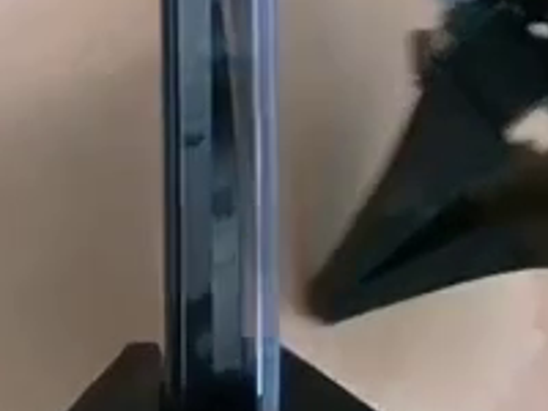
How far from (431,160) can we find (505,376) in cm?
12.1

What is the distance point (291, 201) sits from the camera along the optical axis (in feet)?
0.84

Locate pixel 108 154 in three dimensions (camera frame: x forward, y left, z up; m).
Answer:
(0.211, 0.040, 0.012)

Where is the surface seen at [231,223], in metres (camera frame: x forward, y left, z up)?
(0.079, 0.004, -0.002)

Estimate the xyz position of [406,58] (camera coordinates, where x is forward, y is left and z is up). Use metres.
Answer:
(0.300, -0.040, 0.047)

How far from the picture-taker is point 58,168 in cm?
20.0

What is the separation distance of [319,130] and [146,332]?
0.09 m

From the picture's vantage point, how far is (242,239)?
0.08 m

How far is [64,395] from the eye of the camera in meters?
0.20

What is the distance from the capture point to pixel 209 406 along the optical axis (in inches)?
3.10

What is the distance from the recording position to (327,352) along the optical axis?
263mm

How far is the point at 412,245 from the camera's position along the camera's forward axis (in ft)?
0.80

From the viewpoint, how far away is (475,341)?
31.7 centimetres

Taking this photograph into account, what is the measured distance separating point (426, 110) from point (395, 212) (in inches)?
1.10

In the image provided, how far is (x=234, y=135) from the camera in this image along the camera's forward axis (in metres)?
0.08
